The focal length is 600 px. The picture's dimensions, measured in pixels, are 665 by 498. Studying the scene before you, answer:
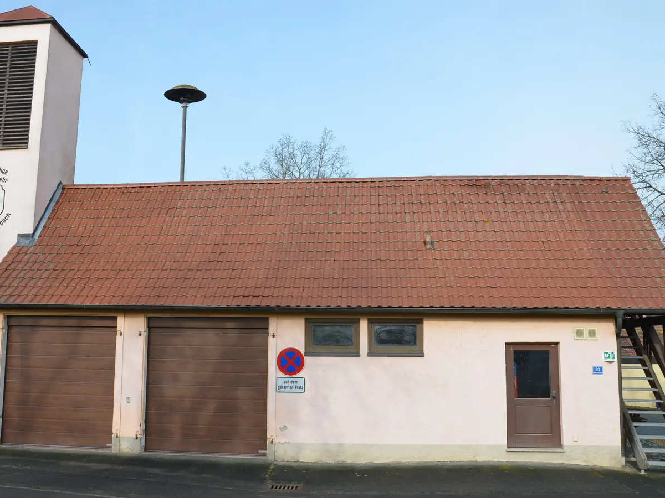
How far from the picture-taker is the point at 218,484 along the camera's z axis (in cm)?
955

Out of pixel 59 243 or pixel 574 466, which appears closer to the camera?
pixel 574 466

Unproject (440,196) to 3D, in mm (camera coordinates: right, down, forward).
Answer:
(2469, -1204, 14000)

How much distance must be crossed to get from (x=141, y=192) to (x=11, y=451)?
6487 millimetres

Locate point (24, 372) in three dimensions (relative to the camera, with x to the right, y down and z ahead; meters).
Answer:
(-6.38, 2.56, 12.04)

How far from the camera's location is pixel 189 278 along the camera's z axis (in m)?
12.1

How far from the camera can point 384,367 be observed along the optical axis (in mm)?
11319

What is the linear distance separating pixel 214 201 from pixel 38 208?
13.8 ft

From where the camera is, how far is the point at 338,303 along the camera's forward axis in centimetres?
1124

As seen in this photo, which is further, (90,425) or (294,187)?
(294,187)

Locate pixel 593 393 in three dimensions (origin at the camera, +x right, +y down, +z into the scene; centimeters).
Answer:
(477, 265, 1133)

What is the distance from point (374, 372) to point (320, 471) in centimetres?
203

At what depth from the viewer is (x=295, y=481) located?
9964 mm

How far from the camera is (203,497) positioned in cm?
888

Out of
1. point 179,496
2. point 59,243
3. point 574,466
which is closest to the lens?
point 179,496

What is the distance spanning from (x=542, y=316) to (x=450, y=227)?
2.76 meters

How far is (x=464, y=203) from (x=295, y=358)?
5.38 m

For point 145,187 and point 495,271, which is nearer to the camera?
point 495,271

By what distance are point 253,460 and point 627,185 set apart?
10.2m

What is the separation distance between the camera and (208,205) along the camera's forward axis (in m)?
14.1

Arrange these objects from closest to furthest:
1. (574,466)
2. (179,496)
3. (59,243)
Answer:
1. (179,496)
2. (574,466)
3. (59,243)

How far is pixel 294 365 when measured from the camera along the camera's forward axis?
1138 centimetres

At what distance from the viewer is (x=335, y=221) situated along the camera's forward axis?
13.4m
